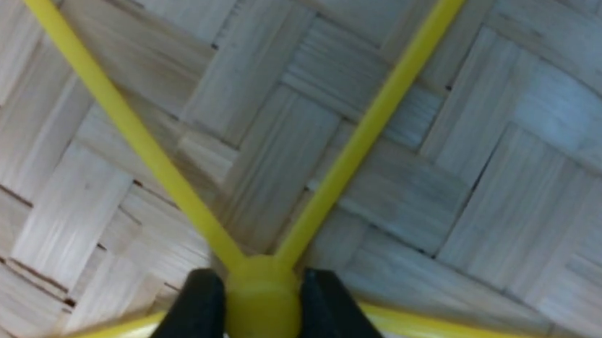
How far away does the spot at pixel (82, 271) sit from the point where this was shot, in cm? Return JSON.
Answer: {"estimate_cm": 12.2}
From where this photo was taken, how far away is the spot at pixel (48, 37), in cm? Return JSON.
Answer: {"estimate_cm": 12.1}
For this image, determine the depth of the spot at pixel (197, 151). [cm] Return JSON.
Answer: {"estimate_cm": 11.9}
Would you say the spot at pixel (64, 251) lies more than 5.3 cm from where the camera is? Return JSON.
Answer: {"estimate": true}
Estimate the real-world distance between the spot at pixel (303, 121) and the spot at pixel (75, 229). [cm] Return JSON.
Answer: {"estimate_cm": 4.8}
quick q: the spot at pixel (222, 151) under 5.5 cm from the cam? Return JSON.
Answer: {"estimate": false}
Camera-to-spot at pixel (303, 121) range, in cm? Return JSON.
Answer: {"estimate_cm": 11.9}
Tell me the distance from the camera to the spot at pixel (75, 229). [cm] Return JSON.
Answer: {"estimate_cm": 12.2}
